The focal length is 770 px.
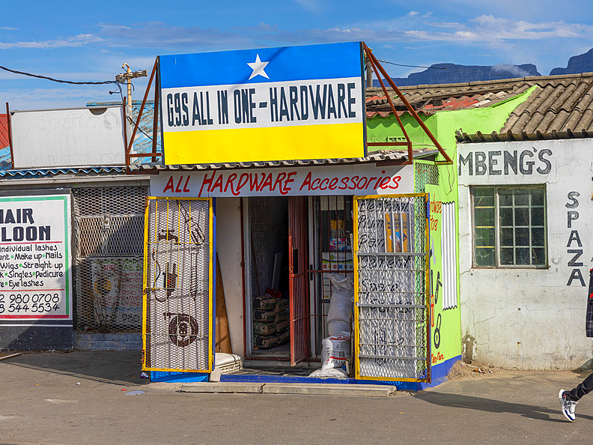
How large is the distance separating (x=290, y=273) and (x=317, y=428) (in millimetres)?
2928

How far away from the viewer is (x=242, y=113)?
369 inches

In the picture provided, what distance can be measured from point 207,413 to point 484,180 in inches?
187

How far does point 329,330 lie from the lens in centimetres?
1003

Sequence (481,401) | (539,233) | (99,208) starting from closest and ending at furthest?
(481,401) < (539,233) < (99,208)

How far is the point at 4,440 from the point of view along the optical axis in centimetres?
767

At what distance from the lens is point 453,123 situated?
10.2 meters

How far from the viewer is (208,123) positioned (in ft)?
31.3

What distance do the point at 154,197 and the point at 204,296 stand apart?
1435 millimetres

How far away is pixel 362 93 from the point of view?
886 cm

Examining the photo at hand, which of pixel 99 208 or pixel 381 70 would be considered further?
pixel 99 208

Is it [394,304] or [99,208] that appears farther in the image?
[99,208]

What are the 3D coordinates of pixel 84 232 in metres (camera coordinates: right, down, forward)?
(-3.54, 0.17, 13.02)

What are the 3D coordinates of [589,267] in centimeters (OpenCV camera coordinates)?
(378, 57, 976)

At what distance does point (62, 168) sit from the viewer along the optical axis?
1296 centimetres

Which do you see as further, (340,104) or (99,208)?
(99,208)

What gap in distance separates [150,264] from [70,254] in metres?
3.46

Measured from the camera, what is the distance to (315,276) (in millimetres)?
10523

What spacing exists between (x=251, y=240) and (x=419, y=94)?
373cm

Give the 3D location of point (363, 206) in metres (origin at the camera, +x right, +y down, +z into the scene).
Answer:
(0.81, -0.20, 9.29)

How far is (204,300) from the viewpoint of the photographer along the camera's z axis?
32.4ft

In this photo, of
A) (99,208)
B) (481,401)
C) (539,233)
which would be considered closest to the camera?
(481,401)

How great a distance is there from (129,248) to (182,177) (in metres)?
3.36
